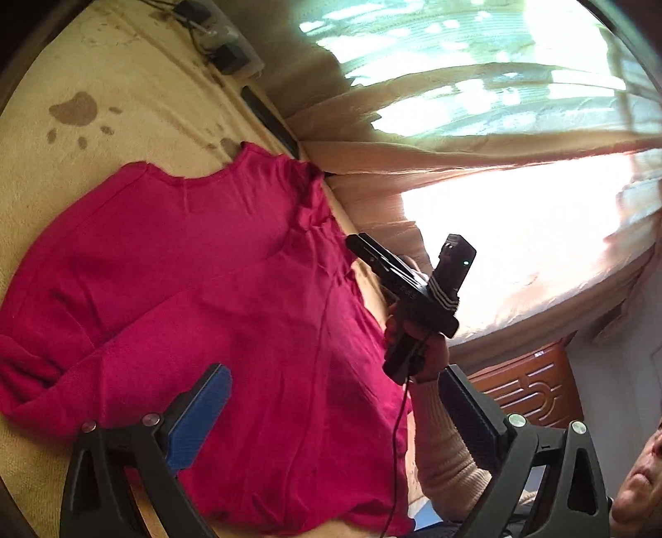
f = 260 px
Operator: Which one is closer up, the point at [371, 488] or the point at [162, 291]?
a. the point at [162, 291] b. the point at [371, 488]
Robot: a. the point at [162, 291]
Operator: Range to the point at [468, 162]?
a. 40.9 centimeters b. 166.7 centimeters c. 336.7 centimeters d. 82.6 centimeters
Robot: a. 40.9 centimeters
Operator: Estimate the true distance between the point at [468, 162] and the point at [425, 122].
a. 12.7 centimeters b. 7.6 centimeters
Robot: a. 12.7 centimeters
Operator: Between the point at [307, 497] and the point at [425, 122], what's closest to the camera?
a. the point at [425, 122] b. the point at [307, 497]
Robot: b. the point at [307, 497]
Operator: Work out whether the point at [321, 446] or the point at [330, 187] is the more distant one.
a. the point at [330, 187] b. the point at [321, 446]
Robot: a. the point at [330, 187]
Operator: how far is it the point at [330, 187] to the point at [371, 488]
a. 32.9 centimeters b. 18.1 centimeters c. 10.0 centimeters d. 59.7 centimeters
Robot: d. 59.7 centimeters
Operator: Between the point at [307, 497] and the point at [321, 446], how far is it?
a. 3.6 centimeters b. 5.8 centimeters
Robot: b. 5.8 centimeters
